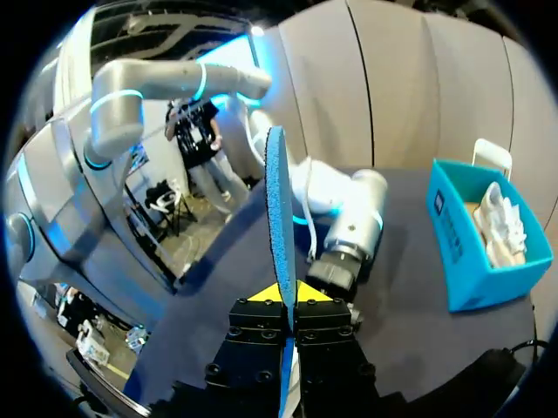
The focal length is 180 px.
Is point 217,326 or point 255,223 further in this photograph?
point 255,223

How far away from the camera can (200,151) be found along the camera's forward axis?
4.660ft

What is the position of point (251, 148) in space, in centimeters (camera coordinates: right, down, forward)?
(-9.9, -16.5, 43.3)

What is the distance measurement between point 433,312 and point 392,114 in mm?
1397

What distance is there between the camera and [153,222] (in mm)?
2029

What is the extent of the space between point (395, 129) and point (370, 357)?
1.502 meters

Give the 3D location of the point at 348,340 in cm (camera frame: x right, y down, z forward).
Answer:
(2.5, 5.5, 6.3)

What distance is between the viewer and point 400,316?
25.7 cm

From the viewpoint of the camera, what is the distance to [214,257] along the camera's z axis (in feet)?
1.594

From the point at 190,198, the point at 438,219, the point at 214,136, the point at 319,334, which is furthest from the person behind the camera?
the point at 190,198

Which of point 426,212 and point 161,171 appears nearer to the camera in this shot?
point 426,212

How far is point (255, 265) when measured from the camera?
1.438ft

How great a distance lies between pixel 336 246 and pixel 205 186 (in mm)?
1674

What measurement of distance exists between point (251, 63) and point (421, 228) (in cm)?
185.6

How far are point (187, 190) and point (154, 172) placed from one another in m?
0.725

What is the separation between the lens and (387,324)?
0.834 ft

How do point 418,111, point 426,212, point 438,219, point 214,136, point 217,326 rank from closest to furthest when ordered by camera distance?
point 217,326 → point 438,219 → point 426,212 → point 418,111 → point 214,136

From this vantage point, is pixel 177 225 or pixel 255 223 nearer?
pixel 255 223

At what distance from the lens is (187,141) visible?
52.42 inches

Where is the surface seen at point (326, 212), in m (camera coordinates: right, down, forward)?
(0.068, -0.003, 0.347)

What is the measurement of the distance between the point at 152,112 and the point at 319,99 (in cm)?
243.2

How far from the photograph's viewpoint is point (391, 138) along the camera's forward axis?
1.233m

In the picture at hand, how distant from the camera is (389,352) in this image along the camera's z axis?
0.695 ft
